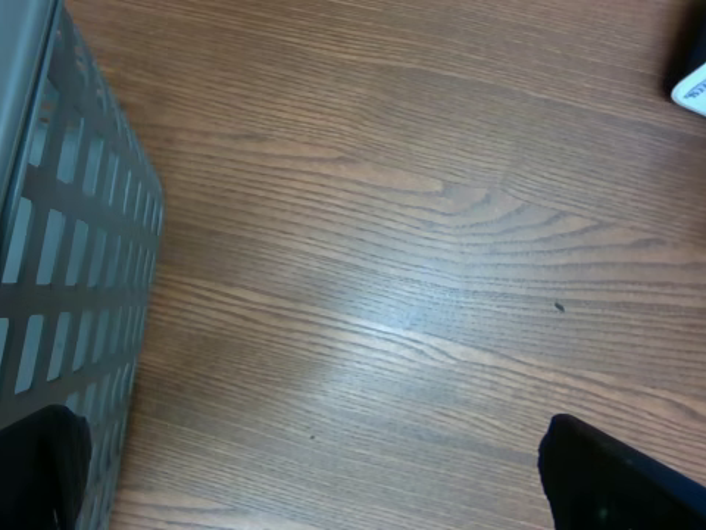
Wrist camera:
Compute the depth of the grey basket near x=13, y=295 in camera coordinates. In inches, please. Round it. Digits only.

5

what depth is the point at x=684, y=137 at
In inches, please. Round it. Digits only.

16

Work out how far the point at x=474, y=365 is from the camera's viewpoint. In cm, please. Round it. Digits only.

38

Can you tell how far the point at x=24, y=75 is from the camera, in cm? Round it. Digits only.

10

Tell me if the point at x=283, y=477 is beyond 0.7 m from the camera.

No.

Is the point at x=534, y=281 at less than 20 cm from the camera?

No.

